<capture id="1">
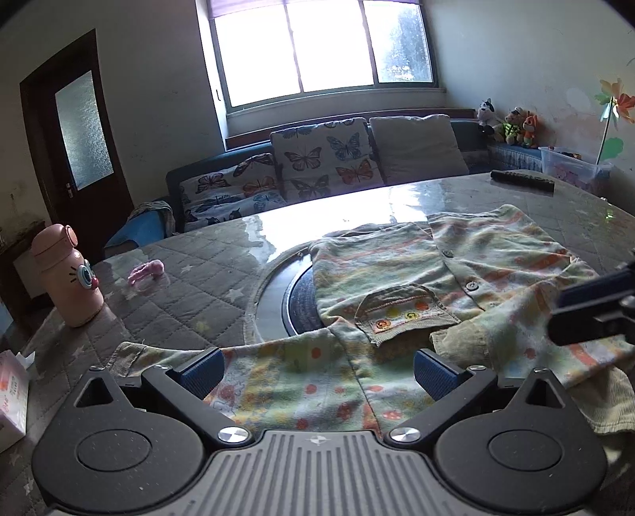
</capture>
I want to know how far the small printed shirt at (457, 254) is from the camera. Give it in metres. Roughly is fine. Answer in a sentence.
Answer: The camera is 0.3 m from the small printed shirt at (457, 254).
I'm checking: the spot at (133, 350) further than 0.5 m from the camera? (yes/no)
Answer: No
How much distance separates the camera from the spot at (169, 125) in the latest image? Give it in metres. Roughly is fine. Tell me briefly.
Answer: Somewhere near 1.6 m.
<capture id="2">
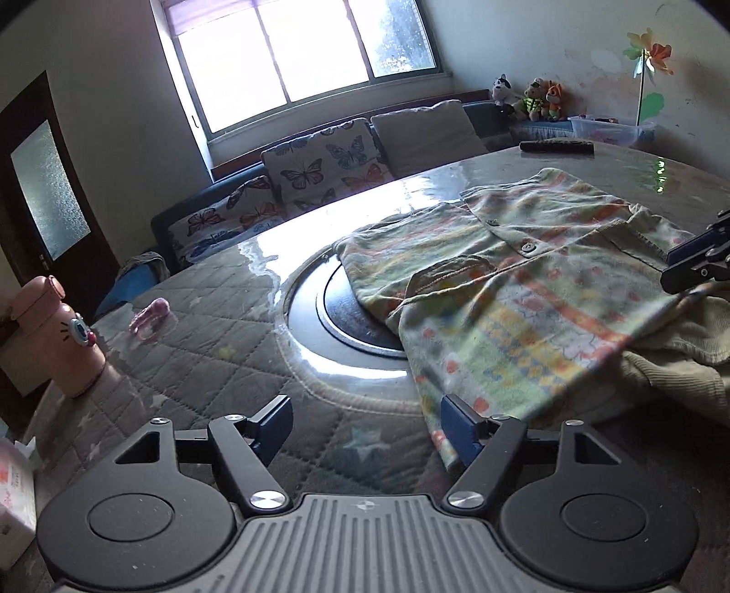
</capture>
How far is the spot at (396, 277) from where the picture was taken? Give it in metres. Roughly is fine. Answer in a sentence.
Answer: The spot at (396, 277) sits about 0.3 m away.
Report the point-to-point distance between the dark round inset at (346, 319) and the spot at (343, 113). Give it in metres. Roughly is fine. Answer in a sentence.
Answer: That's roughly 2.5 m.
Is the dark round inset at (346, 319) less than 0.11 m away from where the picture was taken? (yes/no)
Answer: No
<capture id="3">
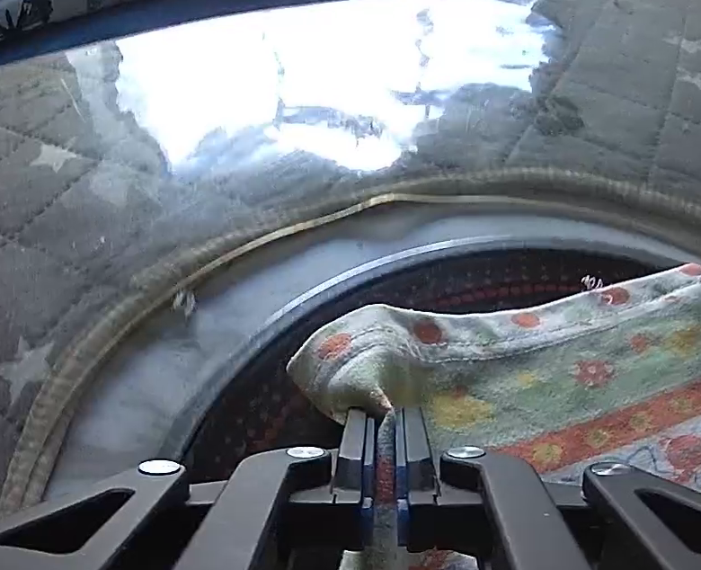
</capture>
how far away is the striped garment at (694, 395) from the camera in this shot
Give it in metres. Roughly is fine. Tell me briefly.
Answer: 0.2 m or so.
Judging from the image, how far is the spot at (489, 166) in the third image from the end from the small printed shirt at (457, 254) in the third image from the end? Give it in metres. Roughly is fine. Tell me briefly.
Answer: approx 1.9 m
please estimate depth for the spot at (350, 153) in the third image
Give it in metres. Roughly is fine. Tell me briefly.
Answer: 0.3 m, roughly.
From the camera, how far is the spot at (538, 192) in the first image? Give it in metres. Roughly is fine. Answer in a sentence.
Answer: It's about 0.5 m away.
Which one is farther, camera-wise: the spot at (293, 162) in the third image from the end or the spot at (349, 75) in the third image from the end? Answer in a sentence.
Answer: I'd go with the spot at (349, 75) in the third image from the end.
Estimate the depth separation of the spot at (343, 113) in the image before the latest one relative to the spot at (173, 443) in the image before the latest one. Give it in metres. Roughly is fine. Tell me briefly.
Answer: Close to 2.2 m.
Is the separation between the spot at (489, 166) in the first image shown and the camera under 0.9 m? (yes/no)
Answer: No
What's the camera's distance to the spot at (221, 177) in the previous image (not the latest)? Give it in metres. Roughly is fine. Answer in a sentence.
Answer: The depth is 1.8 m.
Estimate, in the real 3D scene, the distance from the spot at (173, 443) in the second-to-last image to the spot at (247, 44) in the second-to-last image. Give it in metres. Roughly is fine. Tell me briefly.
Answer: Looks like 2.9 m.
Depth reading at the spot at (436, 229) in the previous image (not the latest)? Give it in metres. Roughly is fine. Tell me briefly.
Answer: Roughly 0.4 m from the viewpoint.
